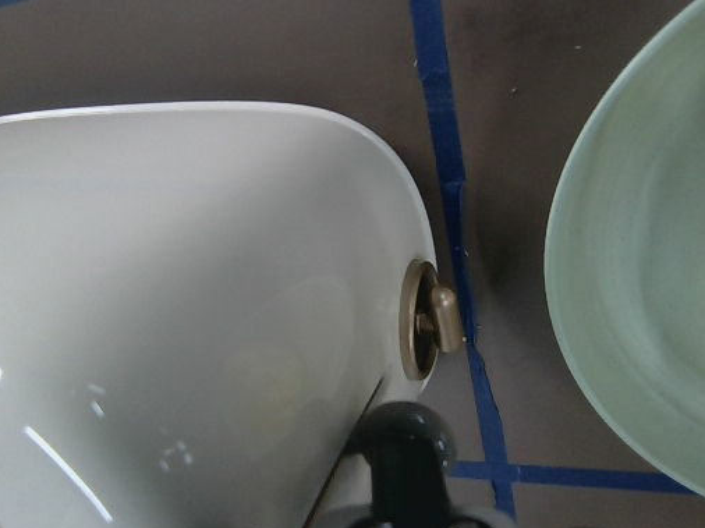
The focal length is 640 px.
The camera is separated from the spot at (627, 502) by 10.6in.
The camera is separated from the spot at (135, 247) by 5.3in.
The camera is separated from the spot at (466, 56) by 8.3in.
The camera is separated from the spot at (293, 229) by 6.3in.
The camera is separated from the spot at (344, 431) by 6.3in.
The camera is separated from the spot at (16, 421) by 4.4in.
